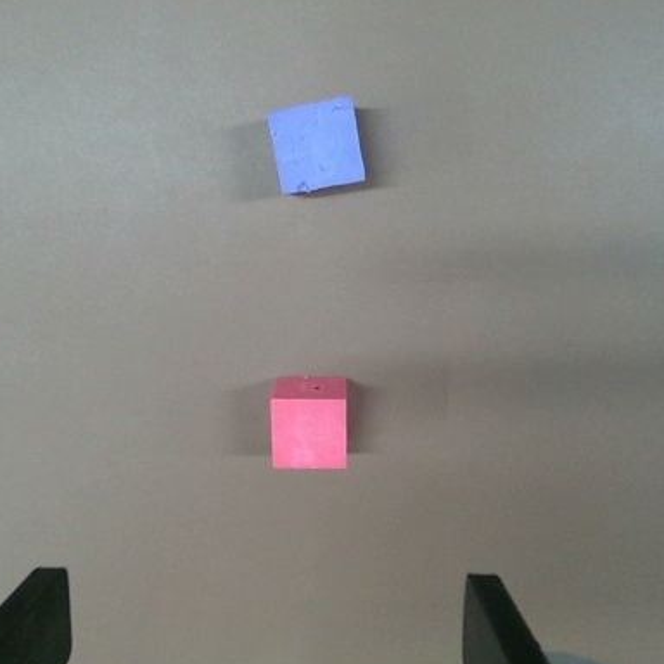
Query: What's the z-distance of the red-pink cube located at (306, 403) from the camera? (Unit: inches) Just the number.
Result: 20.8
Query: How wide do my fingers need to spread to hold the purple-blue cube located at (317, 151)? (Unit: inches) Just the number.
Result: 2.3
Query: What's the red-pink cube located at (306, 403)'s width? (Unit: inches) Just the number.
Result: 2.3
